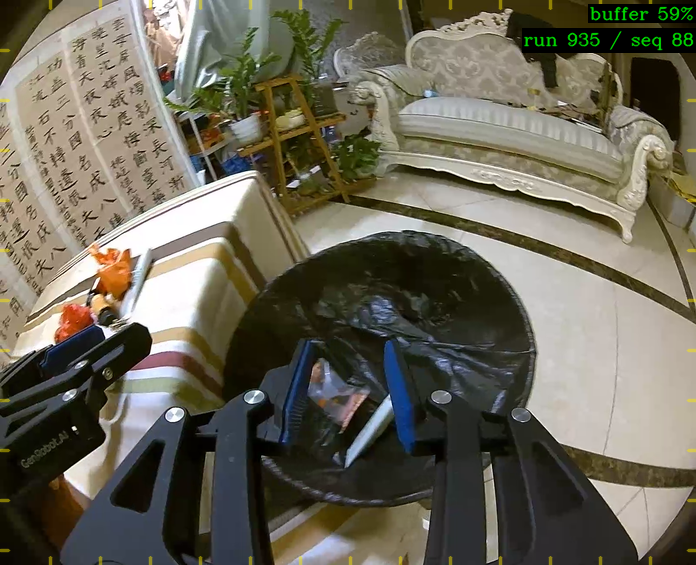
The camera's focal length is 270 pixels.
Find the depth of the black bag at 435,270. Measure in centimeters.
Close to 29.3 cm.

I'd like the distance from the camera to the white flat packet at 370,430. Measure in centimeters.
Close to 22.6 cm.

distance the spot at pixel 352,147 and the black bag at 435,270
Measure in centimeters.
Roughly 130.9 cm.

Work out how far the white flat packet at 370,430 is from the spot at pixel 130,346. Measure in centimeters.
Best guess: 21.3 cm.

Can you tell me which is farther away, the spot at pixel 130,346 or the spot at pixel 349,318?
The spot at pixel 349,318 is further away.

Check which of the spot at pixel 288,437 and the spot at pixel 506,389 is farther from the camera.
The spot at pixel 506,389, I'd say.

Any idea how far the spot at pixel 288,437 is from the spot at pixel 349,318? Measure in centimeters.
About 25.0 cm.

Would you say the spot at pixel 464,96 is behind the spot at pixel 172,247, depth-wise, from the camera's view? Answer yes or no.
Yes

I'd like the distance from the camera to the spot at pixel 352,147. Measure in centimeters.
I'd estimate 137.5 cm.

